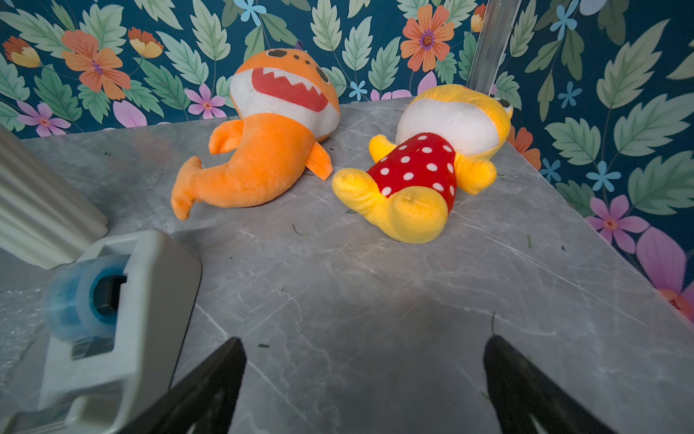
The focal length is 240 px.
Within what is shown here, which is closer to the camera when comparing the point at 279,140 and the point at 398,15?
the point at 279,140

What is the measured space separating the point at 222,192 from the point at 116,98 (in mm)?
330

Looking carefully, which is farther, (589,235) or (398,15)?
(398,15)

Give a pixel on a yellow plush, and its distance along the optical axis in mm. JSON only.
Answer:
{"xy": [421, 179], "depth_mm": 187}

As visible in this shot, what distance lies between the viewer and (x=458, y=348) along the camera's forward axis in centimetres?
16.3

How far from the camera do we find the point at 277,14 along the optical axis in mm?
335

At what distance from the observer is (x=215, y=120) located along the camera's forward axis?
393 millimetres

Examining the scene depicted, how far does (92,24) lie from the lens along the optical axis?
12.50 inches

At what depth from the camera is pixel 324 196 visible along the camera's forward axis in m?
0.26

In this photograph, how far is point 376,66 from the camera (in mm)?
394

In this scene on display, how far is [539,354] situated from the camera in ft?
0.52

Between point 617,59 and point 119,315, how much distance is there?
1.519 ft

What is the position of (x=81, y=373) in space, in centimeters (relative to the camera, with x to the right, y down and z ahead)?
(-15.3, 8.3, 13.5)

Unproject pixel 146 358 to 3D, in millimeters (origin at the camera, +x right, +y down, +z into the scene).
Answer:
(-124, 81, 143)

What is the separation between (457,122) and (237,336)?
0.777 ft

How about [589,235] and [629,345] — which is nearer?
[629,345]

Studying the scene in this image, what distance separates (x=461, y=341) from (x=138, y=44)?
50.9cm

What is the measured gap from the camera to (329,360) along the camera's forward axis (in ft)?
0.53
